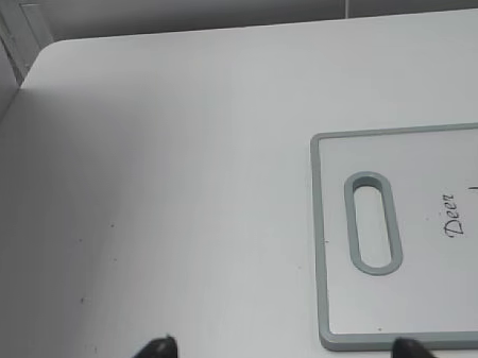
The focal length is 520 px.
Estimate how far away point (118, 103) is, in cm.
55.5
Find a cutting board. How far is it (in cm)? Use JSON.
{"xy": [412, 265], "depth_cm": 39.4}
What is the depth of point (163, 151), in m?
0.50
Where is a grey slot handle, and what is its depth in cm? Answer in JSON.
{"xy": [360, 180], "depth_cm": 45.5}
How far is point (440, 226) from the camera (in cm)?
41.4
